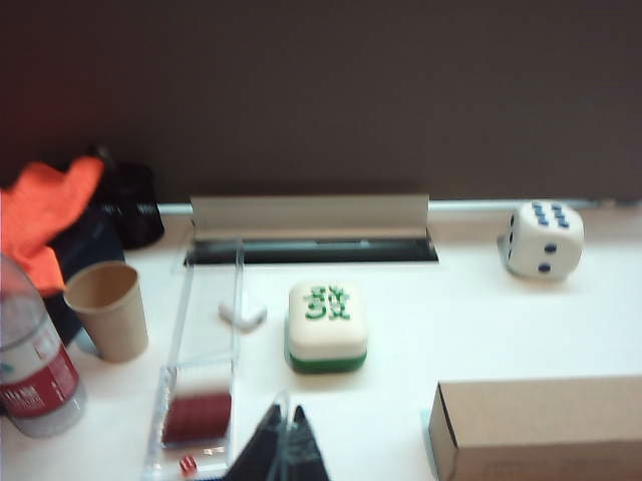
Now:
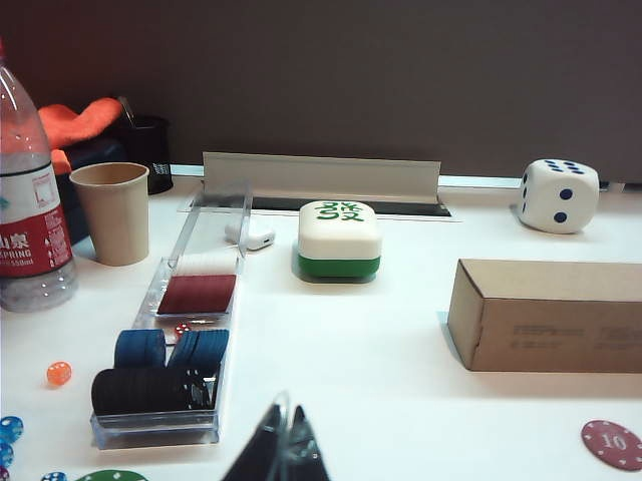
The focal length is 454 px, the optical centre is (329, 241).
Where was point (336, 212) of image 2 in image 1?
[323, 306]
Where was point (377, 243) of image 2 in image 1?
[363, 342]
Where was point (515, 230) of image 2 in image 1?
[500, 279]
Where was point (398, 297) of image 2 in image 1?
[384, 390]
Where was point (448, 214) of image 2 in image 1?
[436, 258]
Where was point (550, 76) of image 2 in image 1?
[542, 108]
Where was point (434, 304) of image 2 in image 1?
[418, 399]
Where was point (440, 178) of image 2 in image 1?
[430, 206]
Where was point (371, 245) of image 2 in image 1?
[357, 345]
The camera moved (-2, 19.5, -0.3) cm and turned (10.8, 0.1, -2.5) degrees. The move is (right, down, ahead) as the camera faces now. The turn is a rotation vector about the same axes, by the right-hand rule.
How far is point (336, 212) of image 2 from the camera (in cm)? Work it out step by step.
In image 1: (323, 306)
Lens distortion: small
Without the rotation = (323, 306) rotated by (-10.8, -0.1, 2.5) degrees = (317, 396)
Parallax in y = 396 − 212 = 184 px
Pixels from centre = 396 − 241 = 155 px
Depth = (focal length × move down − pixels from centre × move ahead) / parallax = (454 × 19.5 − 155 × (-0.3)) / 184 = (8853 − (-46.5)) / 184 = 8899.5 / 184 = 48.4 cm
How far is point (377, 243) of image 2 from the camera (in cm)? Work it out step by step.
In image 1: (363, 342)
Lens distortion: small
Without the rotation = (363, 342) rotated by (-10.8, -0.1, 2.5) degrees = (358, 438)
Parallax in y = 438 − 243 = 195 px
Pixels from centre = 438 − 241 = 197 px
Depth = (focal length × move down − pixels from centre × move ahead) / parallax = (454 × 19.5 − 197 × (-0.3)) / 195 = (8853 − (-59.1)) / 195 = 8912.1 / 195 = 45.7 cm
